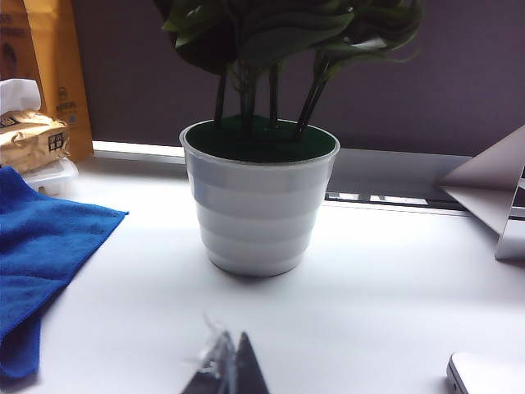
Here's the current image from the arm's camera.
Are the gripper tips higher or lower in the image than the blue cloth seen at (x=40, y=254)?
Lower.
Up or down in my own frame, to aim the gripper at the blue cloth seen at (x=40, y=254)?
Down.
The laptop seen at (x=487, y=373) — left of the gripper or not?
No.
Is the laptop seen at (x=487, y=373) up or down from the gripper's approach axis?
Down.
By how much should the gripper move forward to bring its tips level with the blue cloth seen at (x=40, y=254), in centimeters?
Approximately 24.3 centimeters.
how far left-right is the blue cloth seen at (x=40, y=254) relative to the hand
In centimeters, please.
22.9 centimeters to the left.
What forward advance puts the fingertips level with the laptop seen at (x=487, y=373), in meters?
Approximately 0.109 meters.
